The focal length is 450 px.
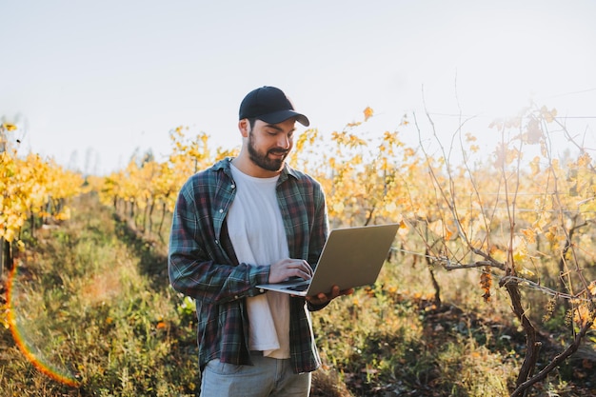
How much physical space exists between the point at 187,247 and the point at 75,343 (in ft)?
9.11

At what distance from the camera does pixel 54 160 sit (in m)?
11.2

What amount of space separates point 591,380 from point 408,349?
4.36 ft

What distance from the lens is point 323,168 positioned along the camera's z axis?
6598 millimetres

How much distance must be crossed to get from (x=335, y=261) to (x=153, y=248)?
324 inches

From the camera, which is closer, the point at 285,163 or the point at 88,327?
the point at 285,163

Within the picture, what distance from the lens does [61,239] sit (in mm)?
9172

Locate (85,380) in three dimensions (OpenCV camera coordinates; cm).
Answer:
(-152, 130, 325)

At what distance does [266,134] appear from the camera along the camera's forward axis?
170cm

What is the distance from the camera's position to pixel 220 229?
1679mm

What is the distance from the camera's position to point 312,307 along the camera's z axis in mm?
1750

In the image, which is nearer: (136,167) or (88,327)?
(88,327)

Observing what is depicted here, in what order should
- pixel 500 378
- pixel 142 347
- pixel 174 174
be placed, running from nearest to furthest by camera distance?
pixel 500 378
pixel 142 347
pixel 174 174

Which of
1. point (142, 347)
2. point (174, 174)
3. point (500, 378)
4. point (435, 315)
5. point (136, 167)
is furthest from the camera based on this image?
point (136, 167)

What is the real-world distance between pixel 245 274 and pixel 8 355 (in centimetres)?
301

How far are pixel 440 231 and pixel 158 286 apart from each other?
4399mm

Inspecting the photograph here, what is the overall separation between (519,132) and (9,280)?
651 cm

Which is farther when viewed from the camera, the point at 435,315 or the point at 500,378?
the point at 435,315

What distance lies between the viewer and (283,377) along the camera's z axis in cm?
169

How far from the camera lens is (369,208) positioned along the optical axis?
243 inches

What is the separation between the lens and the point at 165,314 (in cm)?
461

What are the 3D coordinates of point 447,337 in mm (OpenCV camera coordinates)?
(1395, 1294, 4219)

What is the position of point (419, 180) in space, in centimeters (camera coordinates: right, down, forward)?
(169, -25, 631)
